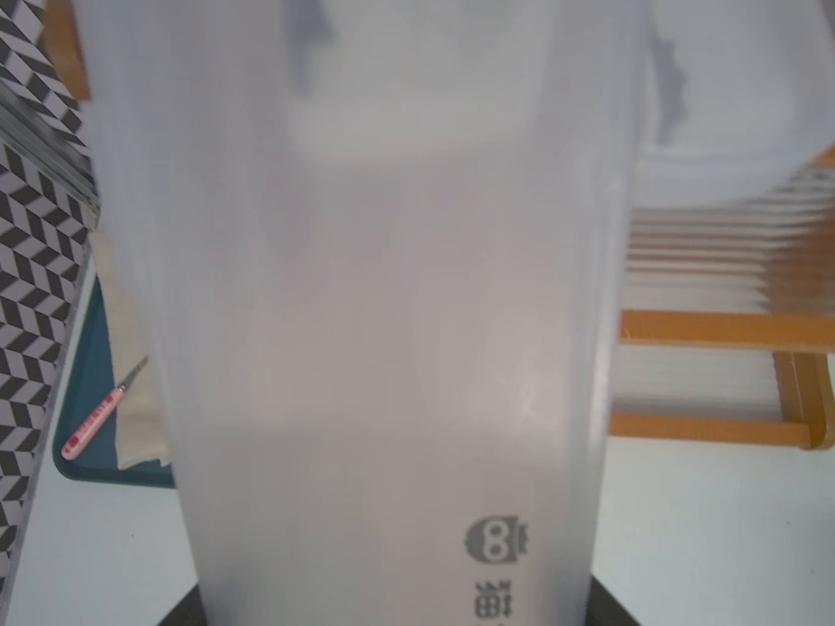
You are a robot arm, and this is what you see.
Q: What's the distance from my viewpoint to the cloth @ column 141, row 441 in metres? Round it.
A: ~0.42 meters
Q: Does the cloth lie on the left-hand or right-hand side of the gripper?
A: Left
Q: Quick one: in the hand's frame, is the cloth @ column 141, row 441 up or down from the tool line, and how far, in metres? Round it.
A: Down by 0.19 meters
